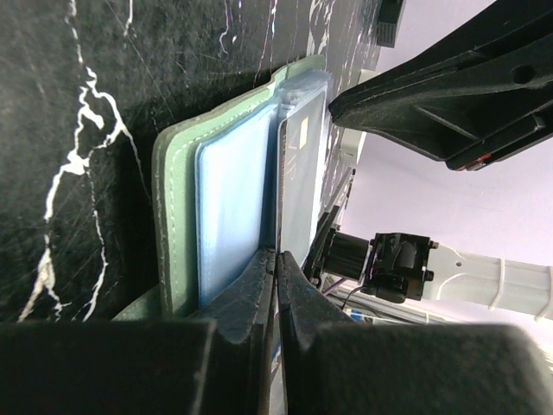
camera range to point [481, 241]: 745 mm
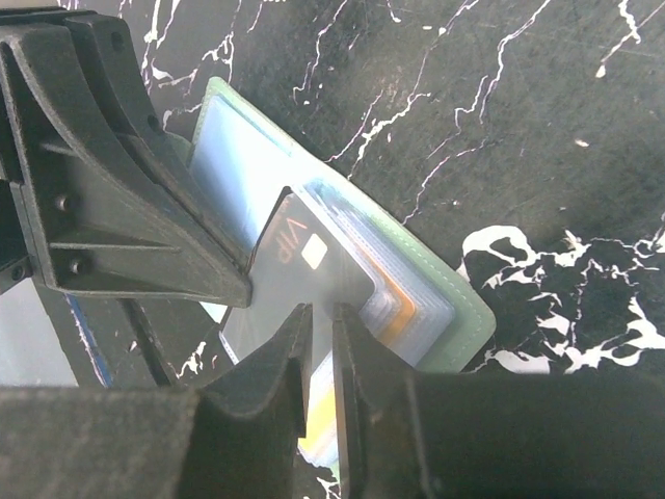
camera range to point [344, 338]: 109 mm
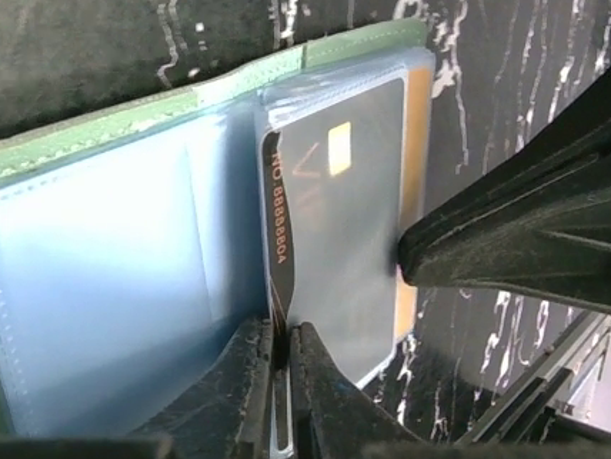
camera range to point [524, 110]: 310 mm
